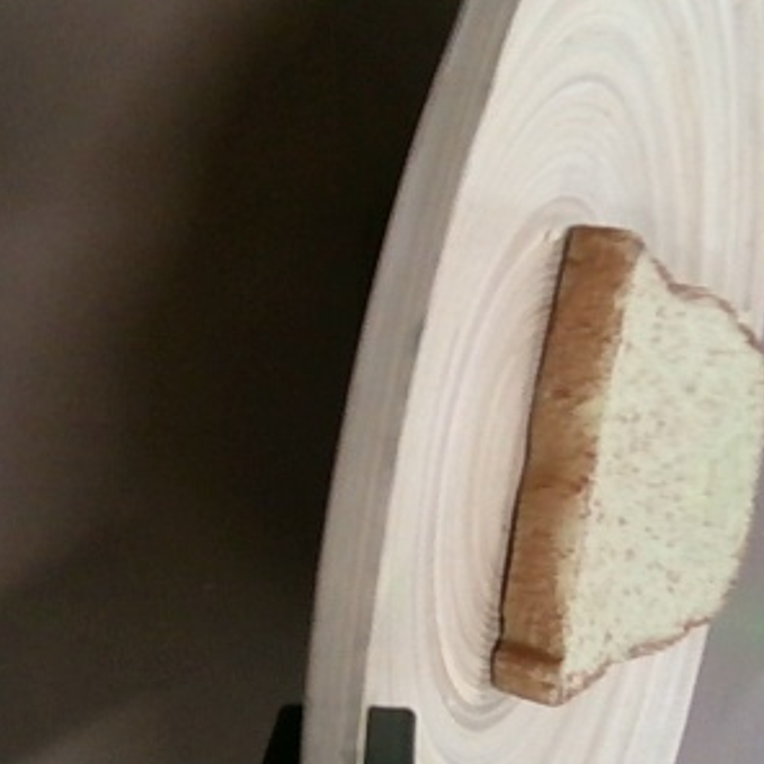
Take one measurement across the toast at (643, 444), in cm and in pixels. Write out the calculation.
True size ≈ 9.9 cm
Endpoints: (602, 673), (673, 282)
Size in the image = sqrt((673 - 602)^2 + (673 - 282)^2) = 397 px
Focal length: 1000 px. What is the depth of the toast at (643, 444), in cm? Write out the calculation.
Depth = focal length * true size / size in the image = 1000 * 9.9 / 397 = 24.9 cm
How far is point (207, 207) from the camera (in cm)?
18.5
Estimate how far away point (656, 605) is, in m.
0.272
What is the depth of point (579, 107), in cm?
21.3
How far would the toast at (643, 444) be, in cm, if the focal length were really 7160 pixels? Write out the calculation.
Depth = focal length * true size / size in the image = 7160 * 9.9 / 397 = 178.5 cm
